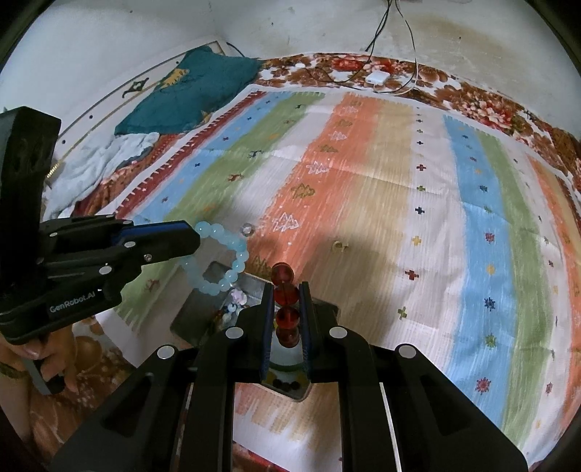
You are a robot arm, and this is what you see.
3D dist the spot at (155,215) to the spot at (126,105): 68.5 cm
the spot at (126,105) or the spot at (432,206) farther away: the spot at (126,105)
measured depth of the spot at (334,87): 64.8 cm
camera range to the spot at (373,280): 26.1 cm
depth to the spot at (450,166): 36.0 cm
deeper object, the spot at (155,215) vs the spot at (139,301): the spot at (155,215)
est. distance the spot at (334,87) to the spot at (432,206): 59.2 cm
